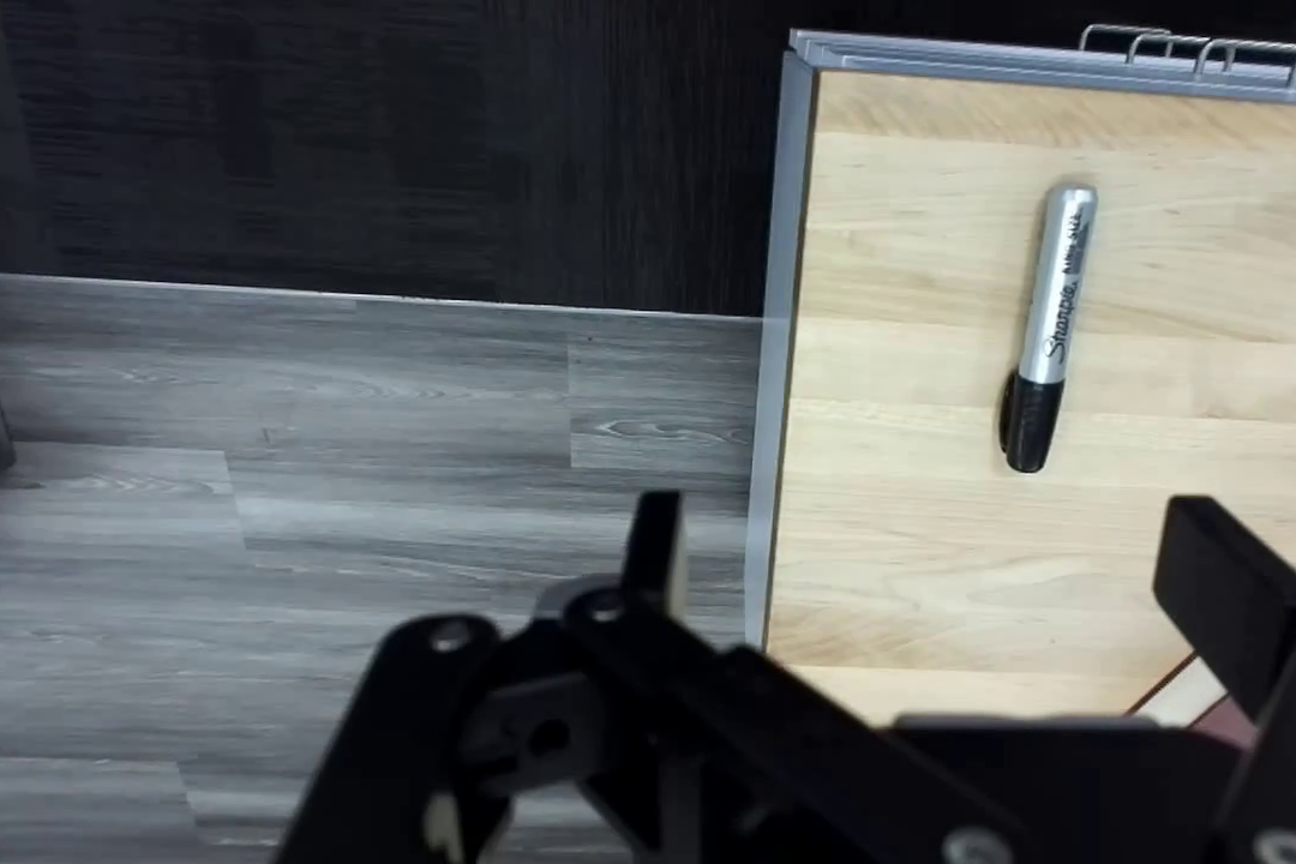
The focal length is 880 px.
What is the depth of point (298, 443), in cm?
136.7
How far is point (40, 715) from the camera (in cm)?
159.7
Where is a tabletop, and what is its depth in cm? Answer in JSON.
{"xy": [1248, 395], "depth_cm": 44.4}
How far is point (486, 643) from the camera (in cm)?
10.6
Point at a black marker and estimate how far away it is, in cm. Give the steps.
Location: (1048, 330)
Edges: (1016, 471), (1074, 184)
Apparent size = √((1074 − 1016)² + (471 − 184)²) = 293 px
True size ≈ 13.7 cm
Distance = focal length × true size ÷ apparent size = 880 × 13.7 ÷ 293 = 41.1 cm
